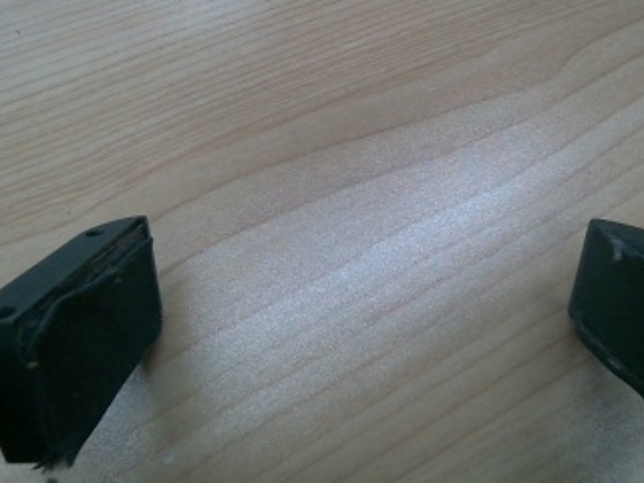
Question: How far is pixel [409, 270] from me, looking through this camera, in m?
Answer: 0.133 meters

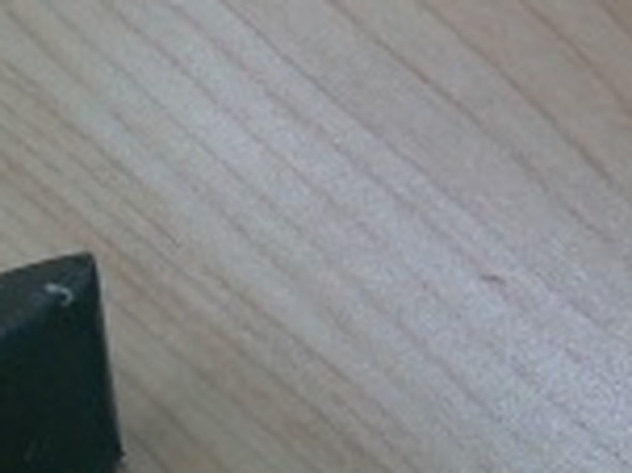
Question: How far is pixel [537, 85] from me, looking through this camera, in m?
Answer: 0.117 meters

